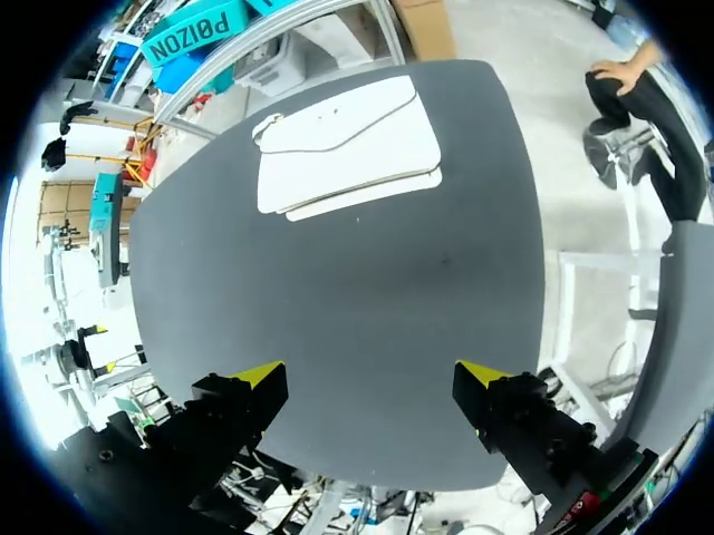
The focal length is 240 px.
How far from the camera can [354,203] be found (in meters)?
0.267

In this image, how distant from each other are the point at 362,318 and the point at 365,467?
0.922ft

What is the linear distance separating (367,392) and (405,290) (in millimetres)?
150

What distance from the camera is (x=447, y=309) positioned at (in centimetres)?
24.9

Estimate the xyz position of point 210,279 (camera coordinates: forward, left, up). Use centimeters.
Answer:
(36.6, 29.5, -0.5)

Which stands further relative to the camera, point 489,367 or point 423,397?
point 423,397

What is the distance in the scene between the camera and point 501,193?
218 mm

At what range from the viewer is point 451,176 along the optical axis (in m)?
0.234

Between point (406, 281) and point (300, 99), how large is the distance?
0.318 meters

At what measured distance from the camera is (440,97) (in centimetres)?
22.3

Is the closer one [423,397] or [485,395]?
[485,395]

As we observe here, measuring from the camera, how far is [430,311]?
0.838ft

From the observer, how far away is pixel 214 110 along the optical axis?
123.8 centimetres

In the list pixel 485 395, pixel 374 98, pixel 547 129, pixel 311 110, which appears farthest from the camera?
pixel 547 129

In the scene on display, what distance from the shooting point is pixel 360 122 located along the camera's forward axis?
0.646ft

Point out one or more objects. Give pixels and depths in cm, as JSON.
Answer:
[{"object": "bag", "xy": [347, 146], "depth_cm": 20.4}]

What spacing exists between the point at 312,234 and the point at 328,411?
261 millimetres

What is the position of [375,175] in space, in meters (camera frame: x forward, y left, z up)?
(0.199, -0.005, 0.091)
